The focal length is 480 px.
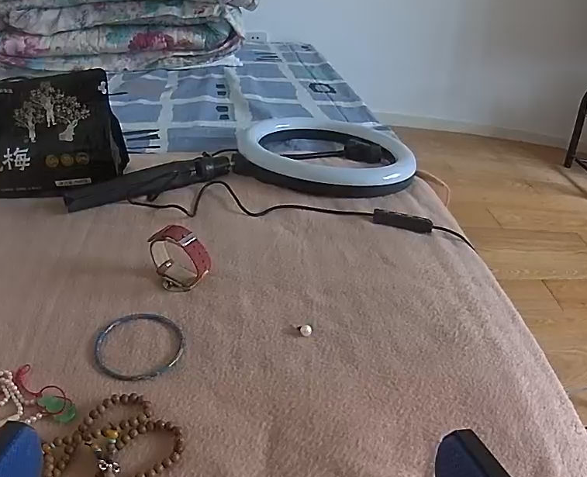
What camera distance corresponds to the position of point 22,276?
1.337 ft

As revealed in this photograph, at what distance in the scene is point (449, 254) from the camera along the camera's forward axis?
0.50 metres

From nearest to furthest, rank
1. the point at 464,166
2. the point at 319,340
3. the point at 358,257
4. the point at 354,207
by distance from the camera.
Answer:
the point at 319,340 < the point at 358,257 < the point at 354,207 < the point at 464,166

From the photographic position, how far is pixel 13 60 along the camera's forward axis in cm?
102.2

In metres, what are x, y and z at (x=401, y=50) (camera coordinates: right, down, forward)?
(0.416, -0.705, 1.672)

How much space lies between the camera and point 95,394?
307mm

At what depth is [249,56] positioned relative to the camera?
4.388 feet

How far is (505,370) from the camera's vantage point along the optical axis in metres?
0.36

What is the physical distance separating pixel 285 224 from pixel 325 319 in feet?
0.52

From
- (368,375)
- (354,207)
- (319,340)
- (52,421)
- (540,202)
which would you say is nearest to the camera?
(52,421)

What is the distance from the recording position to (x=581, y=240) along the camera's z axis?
1263 millimetres

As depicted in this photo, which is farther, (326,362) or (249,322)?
(249,322)

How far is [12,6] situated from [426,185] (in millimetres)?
1058

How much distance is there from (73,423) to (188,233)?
0.18 m

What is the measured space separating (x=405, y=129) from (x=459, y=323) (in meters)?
1.55

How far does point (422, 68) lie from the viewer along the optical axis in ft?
5.63

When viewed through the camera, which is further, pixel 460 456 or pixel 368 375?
pixel 368 375

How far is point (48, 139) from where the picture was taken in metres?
0.51

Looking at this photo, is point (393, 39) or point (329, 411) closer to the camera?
point (329, 411)

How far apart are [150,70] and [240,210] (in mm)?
778

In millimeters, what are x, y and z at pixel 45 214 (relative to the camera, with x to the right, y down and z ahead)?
(-289, -33, 508)

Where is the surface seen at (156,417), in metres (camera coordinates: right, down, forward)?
(-0.091, 0.120, 0.295)

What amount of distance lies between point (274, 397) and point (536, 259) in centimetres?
105.5
